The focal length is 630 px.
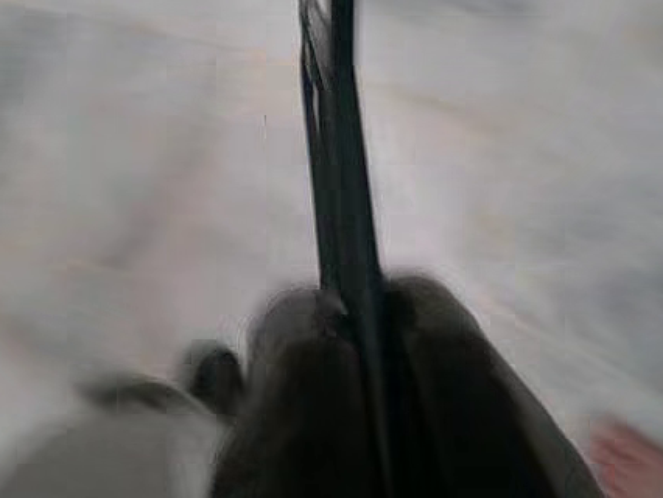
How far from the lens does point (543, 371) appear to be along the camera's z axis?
1.970 ft

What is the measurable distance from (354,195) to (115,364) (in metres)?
0.56

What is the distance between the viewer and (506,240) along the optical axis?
61.6cm

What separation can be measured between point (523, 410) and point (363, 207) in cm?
3.8

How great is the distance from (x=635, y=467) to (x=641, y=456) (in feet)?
0.04

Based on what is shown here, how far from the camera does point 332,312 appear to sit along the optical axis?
0.08m

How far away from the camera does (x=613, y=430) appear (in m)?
0.60

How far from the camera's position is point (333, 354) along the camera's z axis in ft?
0.23

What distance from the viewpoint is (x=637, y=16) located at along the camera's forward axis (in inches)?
30.13

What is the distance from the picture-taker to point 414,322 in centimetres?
7.7

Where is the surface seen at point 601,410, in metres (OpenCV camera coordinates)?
(0.247, 0.149, 0.598)

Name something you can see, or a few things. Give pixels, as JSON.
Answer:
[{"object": "thin dark hanger", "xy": [336, 134]}]

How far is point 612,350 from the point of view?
604 mm

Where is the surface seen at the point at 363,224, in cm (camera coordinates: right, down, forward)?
(0.4, -0.3, 9.1)
